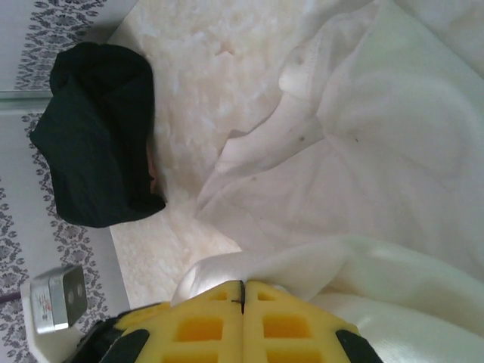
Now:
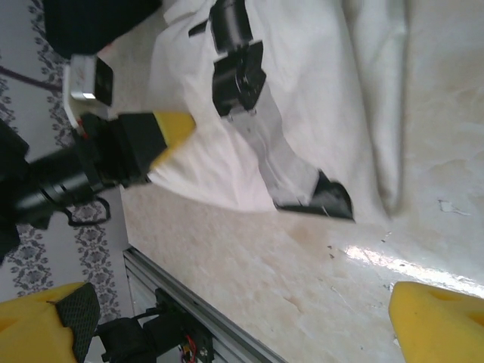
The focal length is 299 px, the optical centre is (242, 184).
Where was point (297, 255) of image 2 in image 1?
out of view
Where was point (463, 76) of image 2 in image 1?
out of view
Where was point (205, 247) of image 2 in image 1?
out of view
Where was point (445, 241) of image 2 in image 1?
out of view
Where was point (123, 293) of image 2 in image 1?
out of view
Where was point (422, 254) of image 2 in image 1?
out of view
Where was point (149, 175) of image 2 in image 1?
out of view
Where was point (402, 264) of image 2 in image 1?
out of view
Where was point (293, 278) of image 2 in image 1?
out of view
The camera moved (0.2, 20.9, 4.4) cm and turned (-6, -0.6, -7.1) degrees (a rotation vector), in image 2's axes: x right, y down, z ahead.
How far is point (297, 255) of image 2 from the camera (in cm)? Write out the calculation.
Same point in image 1: out of view, so can't triangulate
Estimated depth ≈ 29.4 cm
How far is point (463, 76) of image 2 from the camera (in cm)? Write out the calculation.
Same point in image 1: out of view, so can't triangulate
Estimated depth ≈ 16.4 cm
